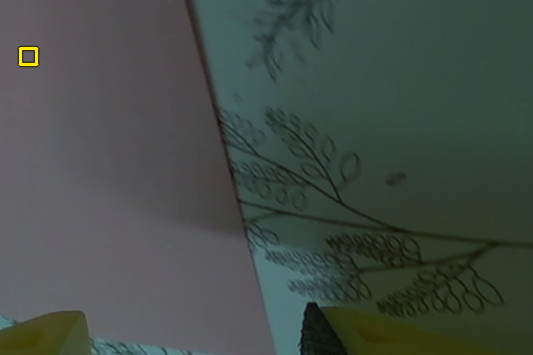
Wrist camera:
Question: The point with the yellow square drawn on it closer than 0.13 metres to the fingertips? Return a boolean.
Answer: true

